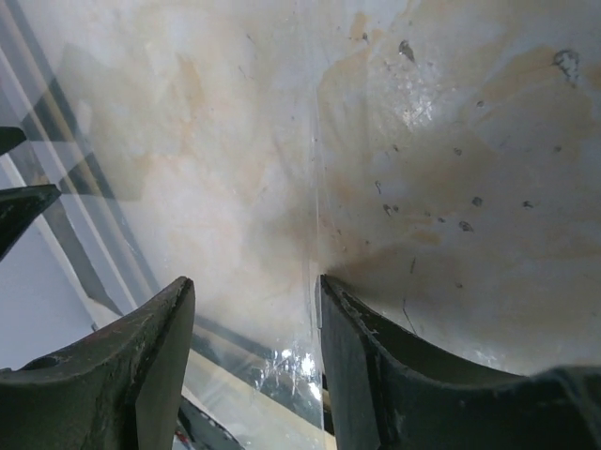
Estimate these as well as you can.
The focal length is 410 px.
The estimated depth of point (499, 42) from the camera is 77 millimeters.
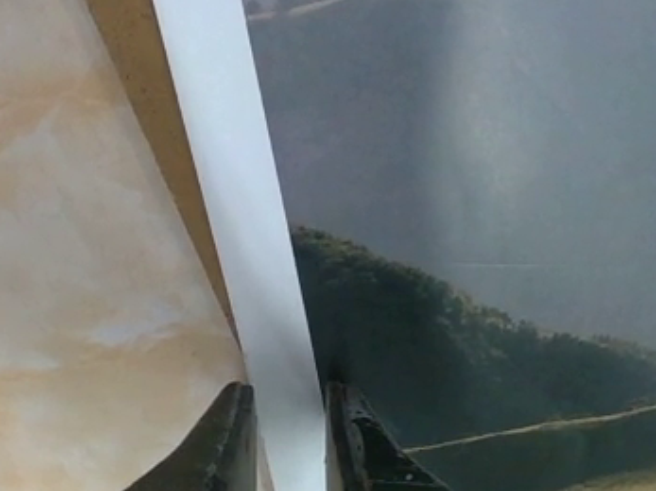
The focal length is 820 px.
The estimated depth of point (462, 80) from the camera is 127 millimeters.
